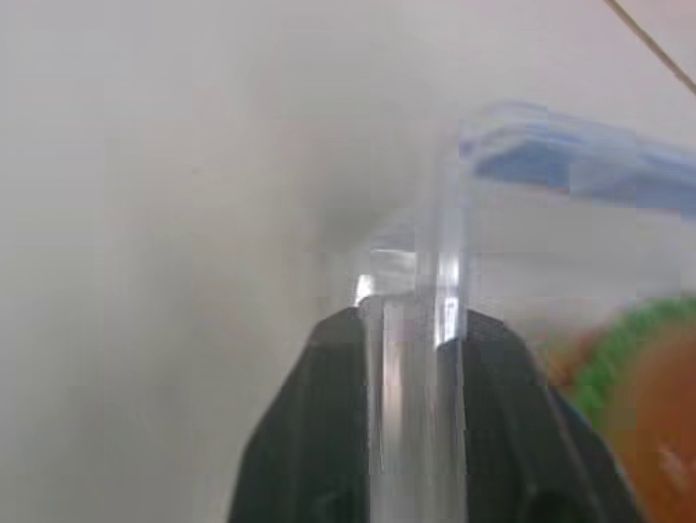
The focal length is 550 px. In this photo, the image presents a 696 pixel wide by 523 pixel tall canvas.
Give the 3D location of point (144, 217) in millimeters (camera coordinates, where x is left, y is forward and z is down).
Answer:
(45, 124, -10)

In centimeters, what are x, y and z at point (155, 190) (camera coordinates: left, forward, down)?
(4.4, 12.6, -1.6)

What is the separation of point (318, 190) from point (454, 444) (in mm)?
76

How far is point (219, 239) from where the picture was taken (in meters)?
0.13

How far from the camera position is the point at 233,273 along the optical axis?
12.7 centimetres

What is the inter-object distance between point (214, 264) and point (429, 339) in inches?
2.33

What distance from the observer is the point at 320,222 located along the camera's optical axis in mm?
137

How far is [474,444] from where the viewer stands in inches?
2.84

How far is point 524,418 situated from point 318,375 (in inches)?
1.04

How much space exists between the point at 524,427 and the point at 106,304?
0.09m

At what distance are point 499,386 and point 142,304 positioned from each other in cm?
8.1

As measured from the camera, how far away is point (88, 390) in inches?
4.34

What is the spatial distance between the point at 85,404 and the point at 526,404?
89 mm

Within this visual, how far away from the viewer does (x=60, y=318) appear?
0.370ft

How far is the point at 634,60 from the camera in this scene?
196mm

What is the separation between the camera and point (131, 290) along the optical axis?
11.9cm

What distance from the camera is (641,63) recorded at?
0.20 meters

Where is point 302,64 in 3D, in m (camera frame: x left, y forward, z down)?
(0.012, 0.147, -0.052)
